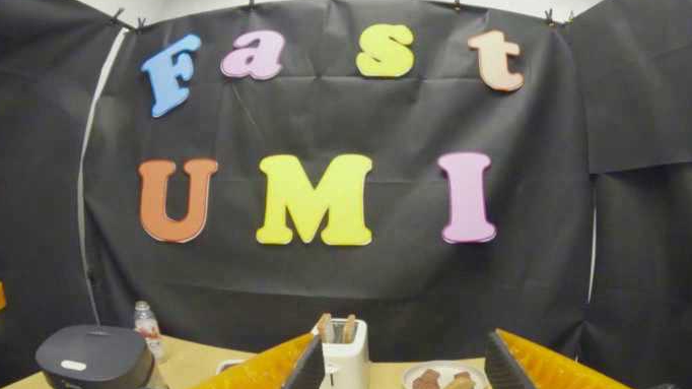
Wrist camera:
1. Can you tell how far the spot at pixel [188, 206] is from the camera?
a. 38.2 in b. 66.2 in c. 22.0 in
a.
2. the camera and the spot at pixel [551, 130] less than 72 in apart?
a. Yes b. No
a.
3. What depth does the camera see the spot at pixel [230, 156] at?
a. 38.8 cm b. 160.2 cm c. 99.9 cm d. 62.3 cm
c.
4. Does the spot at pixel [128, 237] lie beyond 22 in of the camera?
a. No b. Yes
b.
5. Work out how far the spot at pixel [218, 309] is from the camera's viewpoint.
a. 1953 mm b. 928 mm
b.
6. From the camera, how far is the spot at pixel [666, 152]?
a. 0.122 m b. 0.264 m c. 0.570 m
c.
